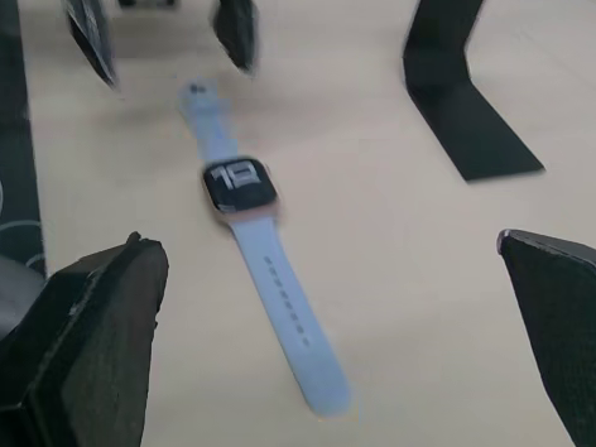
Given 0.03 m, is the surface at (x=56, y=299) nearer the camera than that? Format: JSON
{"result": false}
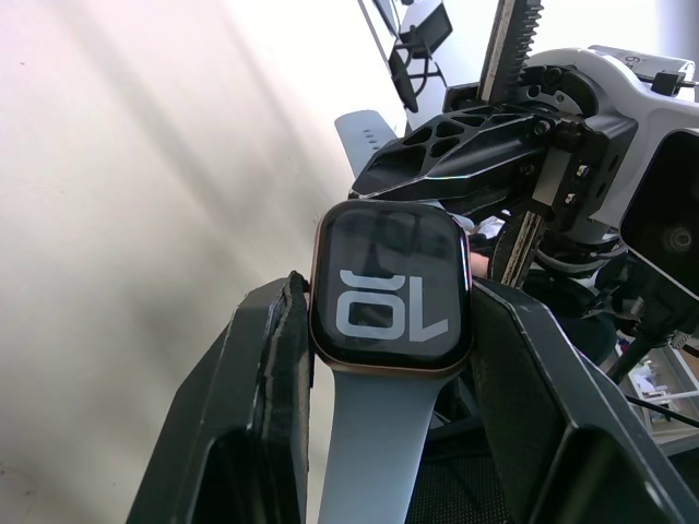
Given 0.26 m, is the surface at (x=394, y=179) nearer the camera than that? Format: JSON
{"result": true}
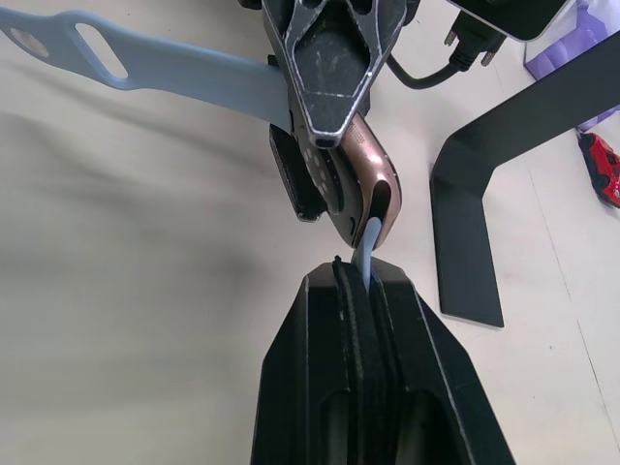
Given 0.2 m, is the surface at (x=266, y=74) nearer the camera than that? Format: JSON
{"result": true}
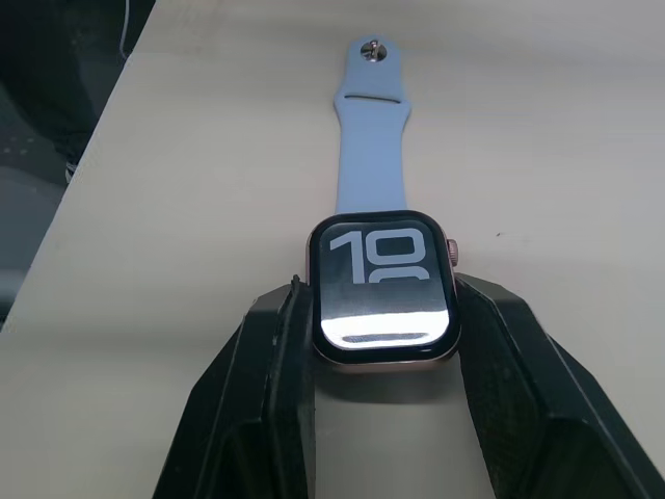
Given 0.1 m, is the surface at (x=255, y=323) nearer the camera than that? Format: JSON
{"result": true}
